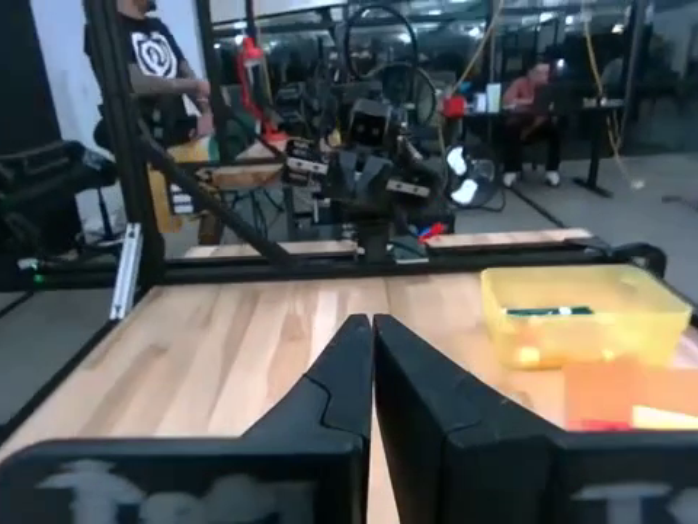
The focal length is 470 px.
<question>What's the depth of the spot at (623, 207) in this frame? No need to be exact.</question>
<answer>386 cm.</answer>
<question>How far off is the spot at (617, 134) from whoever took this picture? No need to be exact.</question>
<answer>443 cm.</answer>
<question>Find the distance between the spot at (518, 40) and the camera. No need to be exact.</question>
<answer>403 cm.</answer>
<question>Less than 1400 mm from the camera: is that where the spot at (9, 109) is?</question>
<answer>No.</answer>
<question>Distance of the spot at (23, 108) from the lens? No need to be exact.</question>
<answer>278 cm.</answer>
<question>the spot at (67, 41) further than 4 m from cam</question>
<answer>No.</answer>
